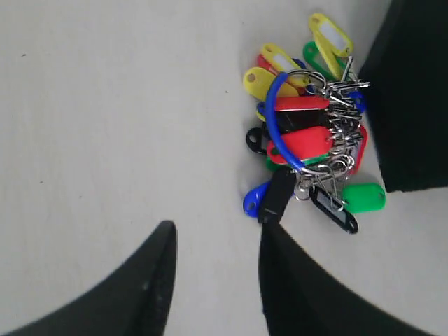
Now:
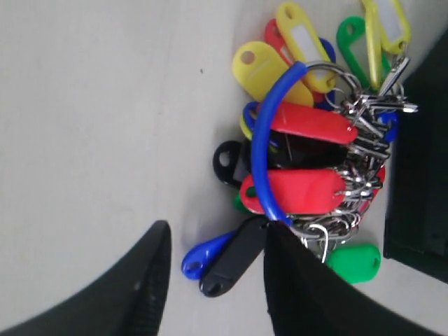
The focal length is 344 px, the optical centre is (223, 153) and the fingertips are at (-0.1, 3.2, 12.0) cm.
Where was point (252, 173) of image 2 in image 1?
[271, 138]
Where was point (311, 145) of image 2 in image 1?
[303, 117]
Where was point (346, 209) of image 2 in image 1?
[340, 153]
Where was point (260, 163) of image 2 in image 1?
[274, 130]
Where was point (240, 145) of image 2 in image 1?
[260, 129]
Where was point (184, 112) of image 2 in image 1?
[221, 115]
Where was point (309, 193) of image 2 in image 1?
[310, 143]
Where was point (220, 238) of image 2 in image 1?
[262, 185]
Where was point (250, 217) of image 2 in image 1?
[277, 169]
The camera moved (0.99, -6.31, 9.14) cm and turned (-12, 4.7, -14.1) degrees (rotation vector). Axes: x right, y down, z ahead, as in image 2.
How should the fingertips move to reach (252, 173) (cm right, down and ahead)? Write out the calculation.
Same point in image 1: (271, 138)
Lens distortion: small
Without the rotation = (271, 138) rotated by (12, -4.7, 14.1) degrees = (255, 74)
Disparity in y = 74 − 173 = -99 px
Pixels from centre = 74 − 153 = -79 px
Depth = (focal length × move down − pixels from centre × move ahead) ÷ disparity = (344 × (-6.31) − (-79) × 9.14) ÷ (-99) = (-2170.64 − (-722.06)) ÷ (-99) = -1448.58 ÷ (-99) = 14.6 cm
Right of the camera = (x − centre x) × depth ÷ focal length = (252 − 223) × 14.6 ÷ 344 = 1.2 cm
Down from the camera = (y − centre y) × depth ÷ focal length = (173 − 153) × 14.6 ÷ 344 = 0.8 cm
From the fingertips = (right, down, depth) − fingertips = (1.2, 0.8, 14.6) − (-0.1, 3.2, 12.0) = (1.3, -2.4, 2.6) cm
Would the fingertips close on that exact spot? no
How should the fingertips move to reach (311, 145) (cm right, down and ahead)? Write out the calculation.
Same point in image 1: (303, 117)
Lens distortion: small
Without the rotation = (303, 117) rotated by (12, -4.7, 14.1) degrees = (292, 61)
Disparity in y = 61 − 145 = -84 px
Pixels from centre = 61 − 153 = -92 px
Depth = (focal length × move down − pixels from centre × move ahead) ÷ disparity = (344 × (-6.31) − (-92) × 9.14) ÷ (-84) = (-2170.64 − (-840.88)) ÷ (-84) = -1329.76 ÷ (-84) = 15.8 cm
Right of the camera = (x − centre x) × depth ÷ focal length = (311 − 223) × 15.8 ÷ 344 = 4.0 cm
Down from the camera = (y − centre y) × depth ÷ focal length = (145 − 153) × 15.8 ÷ 344 = -0.4 cm
From the fingertips = (right, down, depth) − fingertips = (4.0, -0.4, 15.8) − (-0.1, 3.2, 12.0) = (4.1, -3.6, 3.8) cm
Would the fingertips close on that exact spot? no
